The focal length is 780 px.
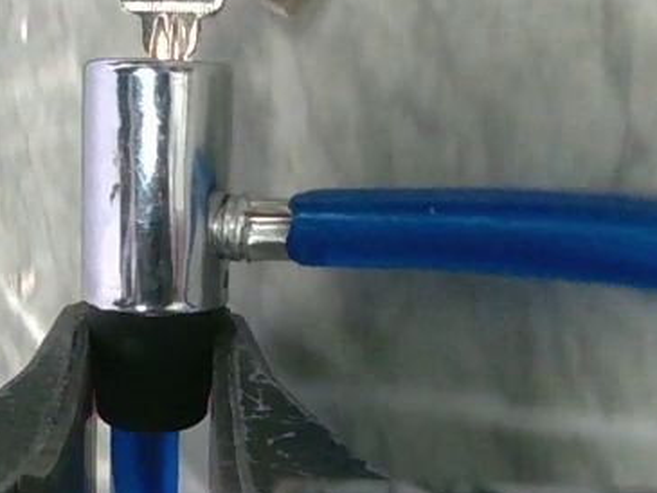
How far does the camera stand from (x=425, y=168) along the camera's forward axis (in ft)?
0.446

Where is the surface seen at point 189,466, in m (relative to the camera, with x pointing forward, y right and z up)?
(0.165, -0.030, -0.047)

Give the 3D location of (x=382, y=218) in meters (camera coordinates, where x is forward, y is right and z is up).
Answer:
(0.119, 0.008, 0.004)

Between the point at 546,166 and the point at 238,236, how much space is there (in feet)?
0.157

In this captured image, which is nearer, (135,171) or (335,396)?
(135,171)

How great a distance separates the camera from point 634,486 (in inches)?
4.43

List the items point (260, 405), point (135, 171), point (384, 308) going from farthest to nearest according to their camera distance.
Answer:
point (384, 308) > point (135, 171) > point (260, 405)

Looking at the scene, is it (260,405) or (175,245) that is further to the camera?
(175,245)

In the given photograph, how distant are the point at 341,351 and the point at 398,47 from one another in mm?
55

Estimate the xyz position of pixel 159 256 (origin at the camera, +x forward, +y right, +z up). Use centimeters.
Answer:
(11.8, -2.6, -0.2)

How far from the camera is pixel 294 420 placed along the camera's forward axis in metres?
0.093

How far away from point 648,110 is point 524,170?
19 mm

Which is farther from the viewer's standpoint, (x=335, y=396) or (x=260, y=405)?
(x=335, y=396)

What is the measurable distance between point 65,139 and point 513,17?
12.5cm

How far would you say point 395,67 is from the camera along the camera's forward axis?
141 millimetres

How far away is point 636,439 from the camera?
113 millimetres

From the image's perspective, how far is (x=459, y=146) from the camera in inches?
5.21

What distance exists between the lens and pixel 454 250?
0.117 meters

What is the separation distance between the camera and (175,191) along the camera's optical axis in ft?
0.385

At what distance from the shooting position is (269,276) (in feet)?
0.507

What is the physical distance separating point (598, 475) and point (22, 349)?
15.3cm

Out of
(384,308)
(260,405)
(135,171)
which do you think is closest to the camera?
(260,405)

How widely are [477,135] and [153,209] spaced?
5.4cm
